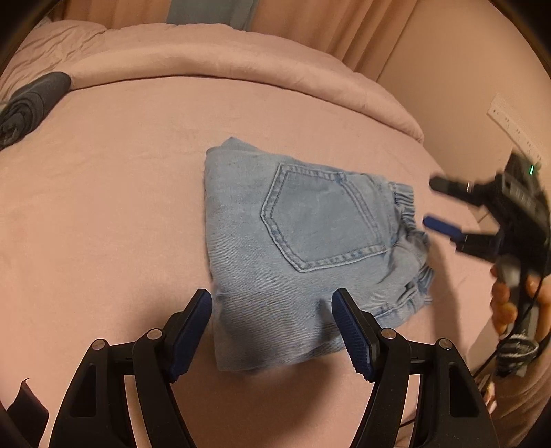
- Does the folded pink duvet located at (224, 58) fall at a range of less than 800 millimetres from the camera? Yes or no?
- yes
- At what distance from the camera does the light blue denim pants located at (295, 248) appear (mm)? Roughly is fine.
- about 151 millimetres
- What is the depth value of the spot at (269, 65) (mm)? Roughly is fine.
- about 386 millimetres
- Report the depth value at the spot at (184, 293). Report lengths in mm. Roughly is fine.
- about 143 millimetres
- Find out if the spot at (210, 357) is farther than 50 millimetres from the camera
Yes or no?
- yes
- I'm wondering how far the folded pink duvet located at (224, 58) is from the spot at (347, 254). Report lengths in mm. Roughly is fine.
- about 480 millimetres
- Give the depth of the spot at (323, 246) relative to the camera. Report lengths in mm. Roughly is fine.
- about 157 millimetres
